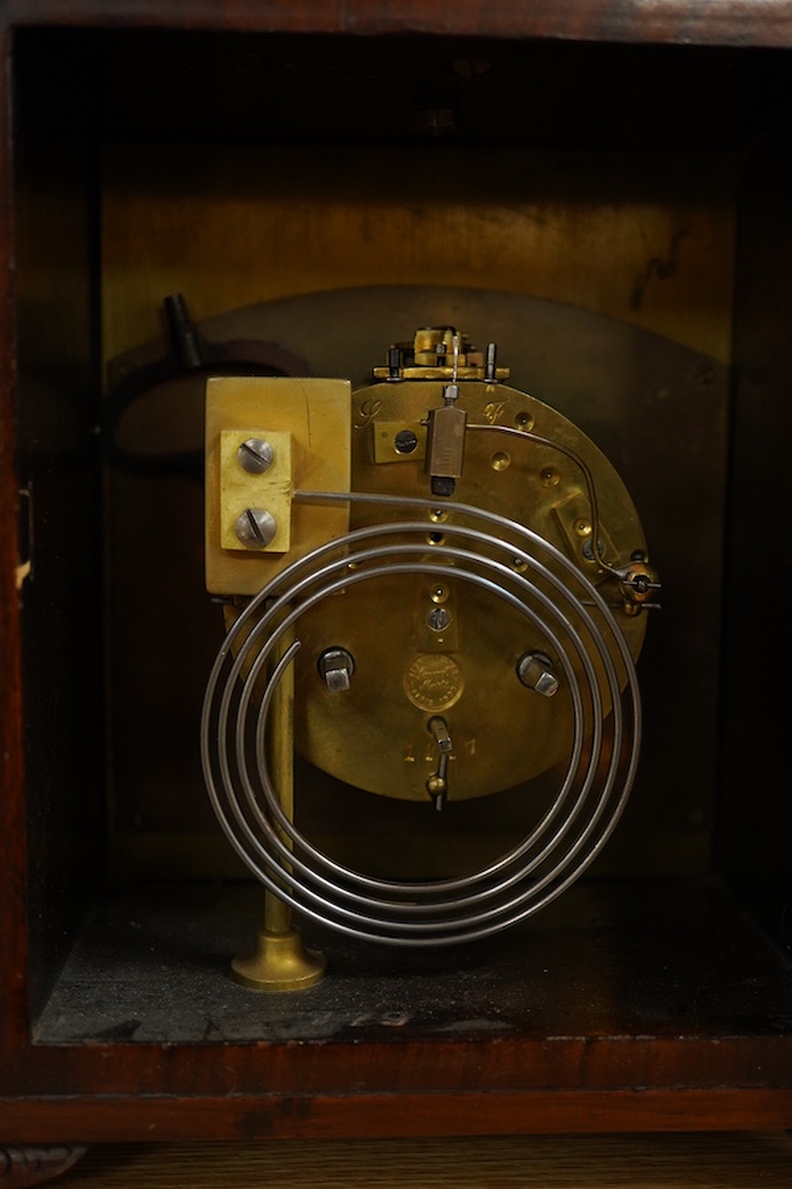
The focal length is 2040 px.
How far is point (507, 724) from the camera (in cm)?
41.5
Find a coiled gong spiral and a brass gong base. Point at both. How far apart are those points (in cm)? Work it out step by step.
Coiled gong spiral: at (523, 636), depth ≈ 41.1 cm
Brass gong base: at (279, 963), depth ≈ 39.5 cm
Difference across the image ≈ 7.9 cm
Depth difference = 41.1 − 39.5 = 1.6 cm
Distance = √(difference across the image² + depth difference²) = √(7.9² + 1.6²) = 8.1 cm
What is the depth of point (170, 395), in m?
0.451
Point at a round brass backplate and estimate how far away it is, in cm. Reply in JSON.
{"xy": [465, 618], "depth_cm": 41.1}
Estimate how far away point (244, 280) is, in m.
0.450
